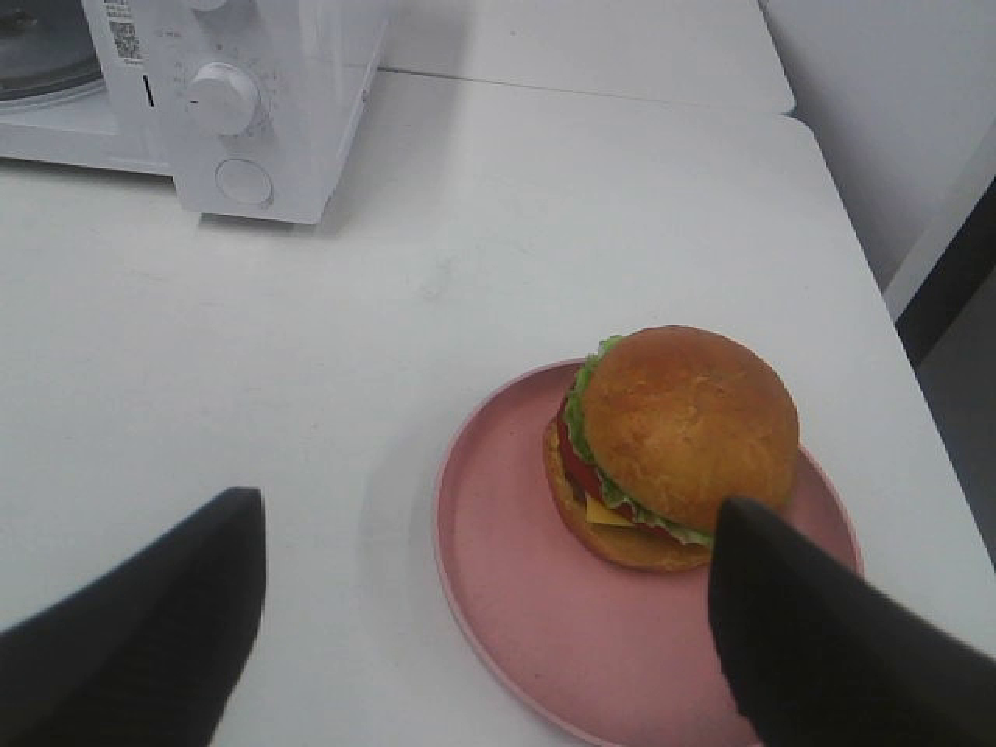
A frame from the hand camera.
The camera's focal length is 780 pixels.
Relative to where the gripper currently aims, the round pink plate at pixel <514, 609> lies 0.011 m to the right and 0.167 m down.
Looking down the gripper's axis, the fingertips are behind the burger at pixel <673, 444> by 0.187 m.
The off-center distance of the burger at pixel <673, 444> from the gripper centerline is 0.077 m to the right.
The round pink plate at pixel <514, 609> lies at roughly 0.355 m from the camera.
